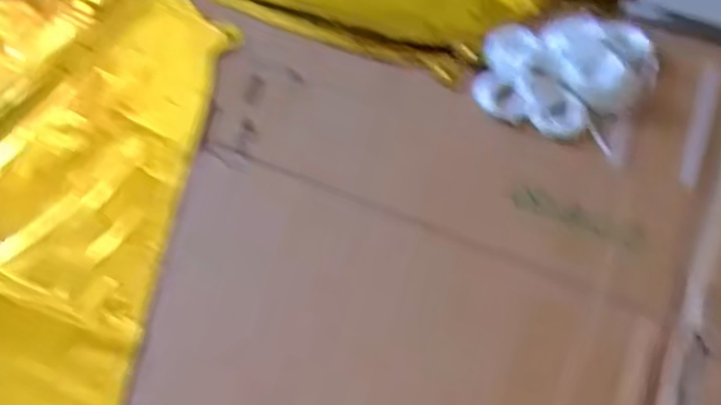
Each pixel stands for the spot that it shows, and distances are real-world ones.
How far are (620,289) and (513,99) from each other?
0.11m

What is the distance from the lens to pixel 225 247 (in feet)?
1.20

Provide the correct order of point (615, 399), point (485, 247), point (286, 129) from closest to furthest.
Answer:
point (615, 399) → point (485, 247) → point (286, 129)

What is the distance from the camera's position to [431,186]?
0.39 meters

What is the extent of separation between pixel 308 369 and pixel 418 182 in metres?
0.10

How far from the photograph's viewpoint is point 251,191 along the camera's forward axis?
387 mm

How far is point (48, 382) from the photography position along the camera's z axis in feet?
1.22

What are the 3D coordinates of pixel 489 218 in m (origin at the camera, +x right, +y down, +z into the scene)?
(0.059, 0.007, 0.379)

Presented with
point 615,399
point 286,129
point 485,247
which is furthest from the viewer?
point 286,129

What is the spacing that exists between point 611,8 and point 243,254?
0.25m

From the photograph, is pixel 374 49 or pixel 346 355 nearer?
pixel 346 355

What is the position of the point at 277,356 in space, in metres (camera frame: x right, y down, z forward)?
(-0.032, 0.060, 0.338)

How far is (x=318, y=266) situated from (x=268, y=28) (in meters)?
0.15

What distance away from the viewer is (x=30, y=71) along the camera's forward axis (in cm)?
43.2

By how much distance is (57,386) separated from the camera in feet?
1.23

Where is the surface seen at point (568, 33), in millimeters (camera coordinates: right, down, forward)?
(110, -89, 424)

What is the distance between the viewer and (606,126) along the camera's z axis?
398mm

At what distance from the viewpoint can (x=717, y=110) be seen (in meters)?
0.40

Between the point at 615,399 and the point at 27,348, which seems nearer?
the point at 615,399

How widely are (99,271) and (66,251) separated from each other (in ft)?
0.06

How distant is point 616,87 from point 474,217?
4.02 inches

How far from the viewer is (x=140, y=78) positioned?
0.43m
